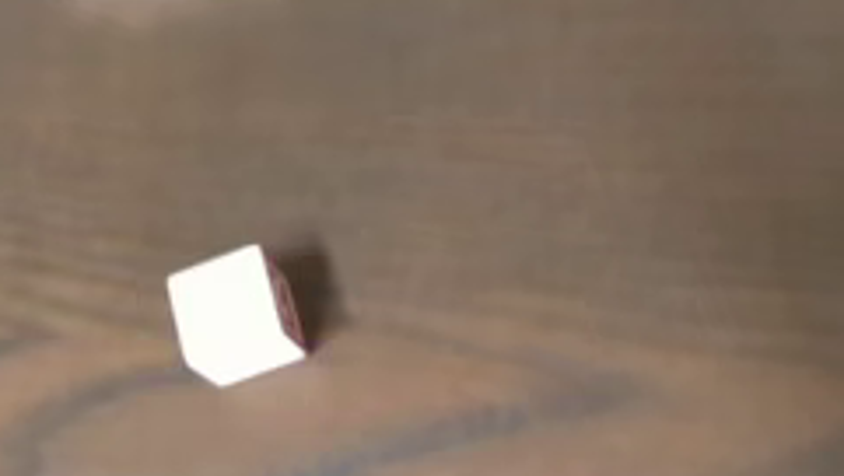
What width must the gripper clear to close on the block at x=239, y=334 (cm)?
approx. 3.5 cm
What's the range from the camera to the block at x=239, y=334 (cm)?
approx. 34.0 cm
